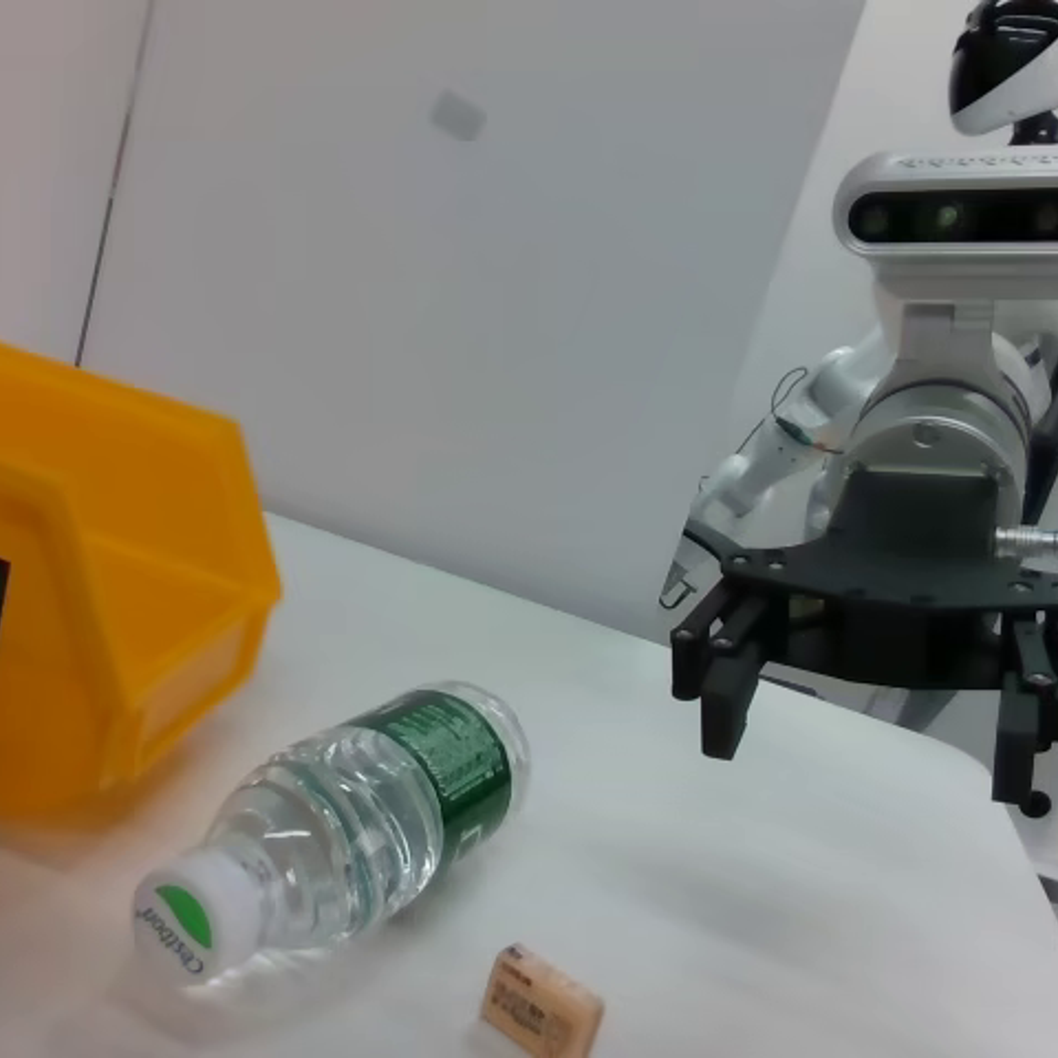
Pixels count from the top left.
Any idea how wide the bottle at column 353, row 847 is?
approx. 6.1 cm

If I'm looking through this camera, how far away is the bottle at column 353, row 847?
approx. 39.7 cm

